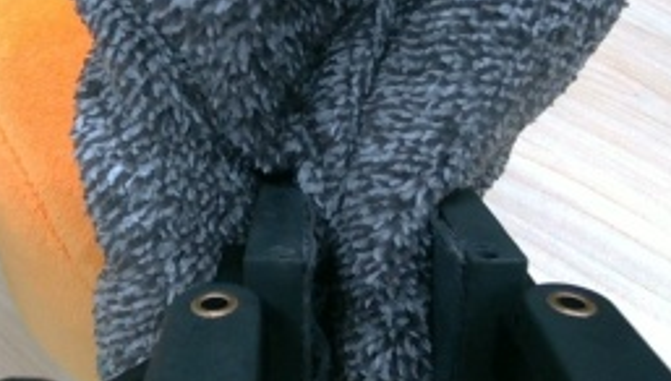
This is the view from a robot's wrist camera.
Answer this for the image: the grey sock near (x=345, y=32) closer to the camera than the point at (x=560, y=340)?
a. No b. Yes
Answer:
a.
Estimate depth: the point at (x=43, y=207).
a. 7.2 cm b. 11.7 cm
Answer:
b.
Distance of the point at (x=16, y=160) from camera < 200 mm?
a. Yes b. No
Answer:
a.
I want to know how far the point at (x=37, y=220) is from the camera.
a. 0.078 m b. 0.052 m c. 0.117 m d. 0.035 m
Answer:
c.
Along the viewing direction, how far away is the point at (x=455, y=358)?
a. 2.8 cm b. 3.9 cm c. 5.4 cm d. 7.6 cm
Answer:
d.
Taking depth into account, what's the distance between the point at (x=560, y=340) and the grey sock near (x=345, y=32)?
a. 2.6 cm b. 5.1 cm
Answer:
b.
